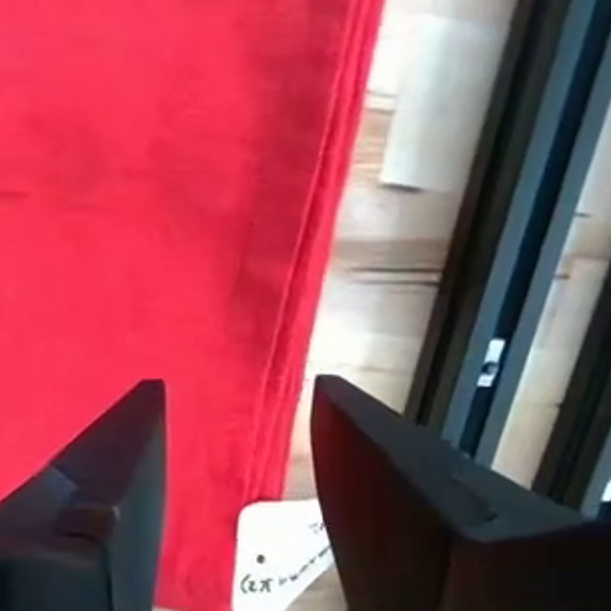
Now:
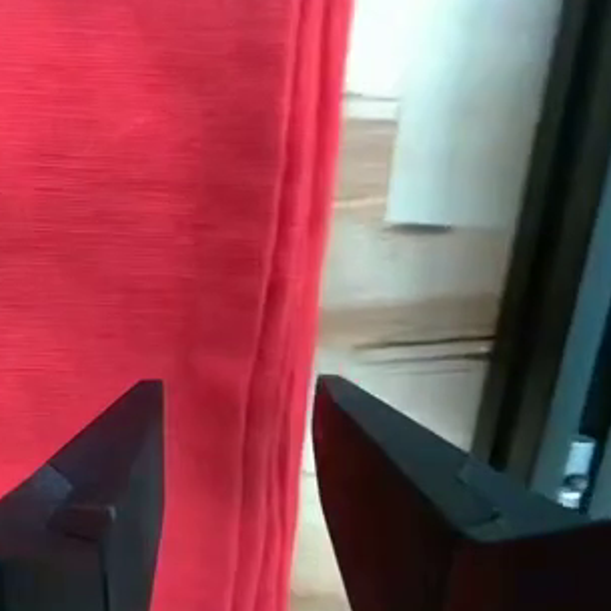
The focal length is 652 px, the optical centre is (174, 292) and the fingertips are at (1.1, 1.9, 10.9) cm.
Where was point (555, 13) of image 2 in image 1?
[501, 50]
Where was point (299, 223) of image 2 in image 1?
[330, 184]
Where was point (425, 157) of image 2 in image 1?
[409, 138]
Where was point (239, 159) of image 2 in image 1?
[293, 125]
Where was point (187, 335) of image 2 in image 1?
[242, 246]
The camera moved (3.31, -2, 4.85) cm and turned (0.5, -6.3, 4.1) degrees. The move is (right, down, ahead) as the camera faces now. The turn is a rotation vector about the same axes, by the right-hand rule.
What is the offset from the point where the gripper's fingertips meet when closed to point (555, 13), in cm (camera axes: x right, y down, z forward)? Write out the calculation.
Match in image 1: (501, 50)
Lens distortion: small
Without the rotation = (501, 50) rotated by (-0.5, 6.3, -4.1) degrees = (575, 15)
Shift in x = 575 − 555 = 20 px
Pixels from centre = 575 − 174 = 401 px
Depth = (focal length × move right − pixels from centre × move ahead) / shift = (652 × 3.31 − 401 × 4.85) / 20 = (2158.12 − 1944.85) / 20 = 213.27 / 20 = 10.7 cm
Right of the camera = (x − centre x) × depth / focal length = (555 − 174) × 10.7 / 652 = 6.3 cm
Down from the camera = (y − centre y) × depth / focal length = (13 − 292) × 10.7 / 652 = -4.6 cm
Offset = (right, down, depth) − fingertips = (6.3, -4.6, 10.7) − (1.1, 1.9, 10.9) = (5.2, -6.5, -0.2) cm
Between the fingers? no
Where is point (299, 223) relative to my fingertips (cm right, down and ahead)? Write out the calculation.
Match in image 1: (330, 184)
Lens distortion: small
Without the rotation = (330, 184) rotated by (-0.5, 6.3, -4.1) degrees = (399, 173)
Shift in x = 399 − 299 = 100 px
Pixels from centre = 399 − 174 = 225 px
Depth = (focal length × move right − pixels from centre × move ahead) / shift = (652 × 3.31 − 225 × 4.85) / 100 = (2158.12 − 1091.25) / 100 = 1066.87 / 100 = 10.7 cm
Right of the camera = (x − centre x) × depth / focal length = (299 − 174) × 10.7 / 652 = 2.1 cm
Down from the camera = (y − centre y) × depth / focal length = (223 − 292) × 10.7 / 652 = -1.1 cm
Offset = (right, down, depth) − fingertips = (2.1, -1.1, 10.7) − (1.1, 1.9, 10.9) = (1.0, -3.0, -0.2) cm
Between the fingers? no
